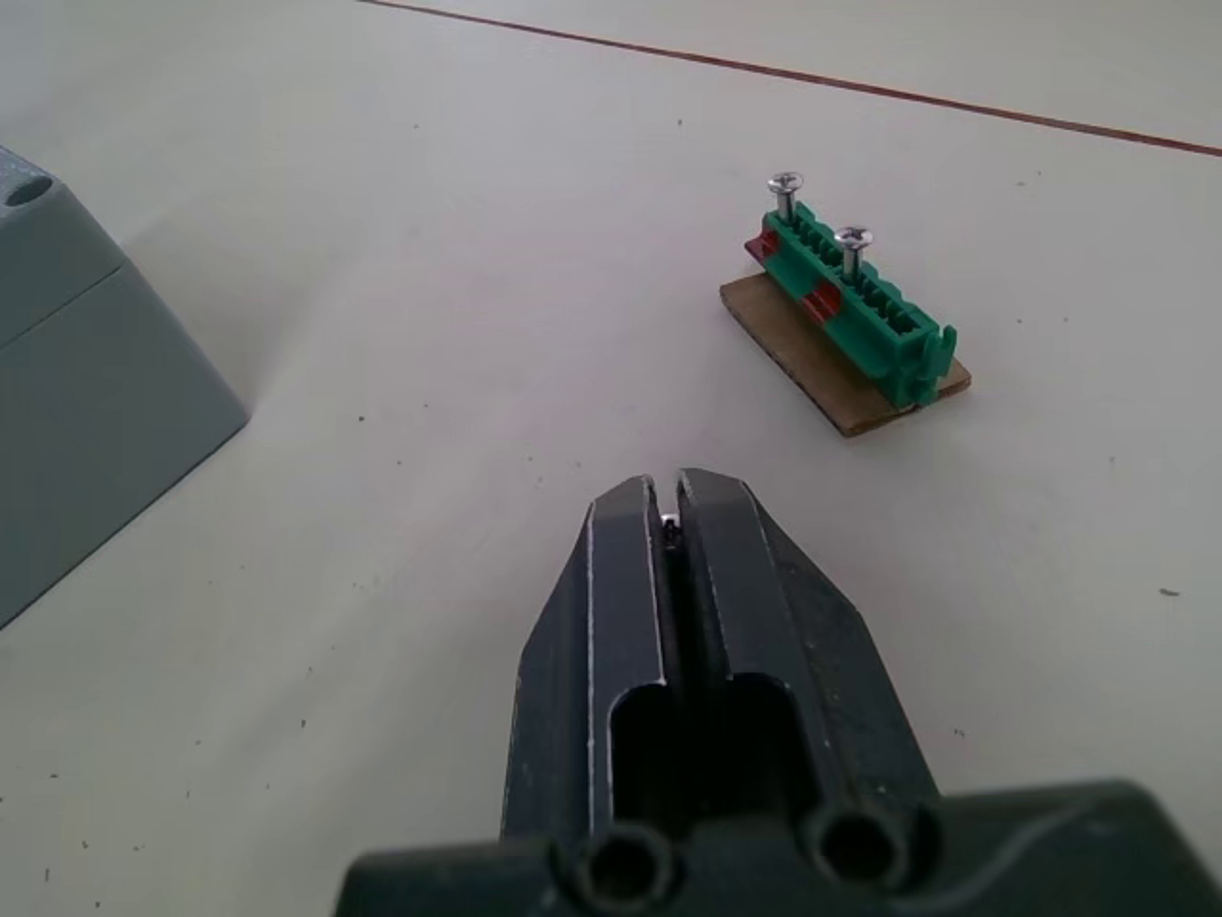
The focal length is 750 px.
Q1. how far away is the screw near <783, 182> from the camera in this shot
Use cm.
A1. Relative to the camera, the screw near <783, 182> sits at a depth of 13.5 centimetres.

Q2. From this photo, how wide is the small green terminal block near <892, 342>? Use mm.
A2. In reality, the small green terminal block near <892, 342> is 12 millimetres wide.

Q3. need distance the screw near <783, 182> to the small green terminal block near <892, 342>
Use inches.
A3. Going straight from the screw near <783, 182> to the small green terminal block near <892, 342> covers 1.5 inches.

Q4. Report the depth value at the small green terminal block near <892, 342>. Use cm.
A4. The small green terminal block near <892, 342> appears at a camera distance of 11.7 centimetres.

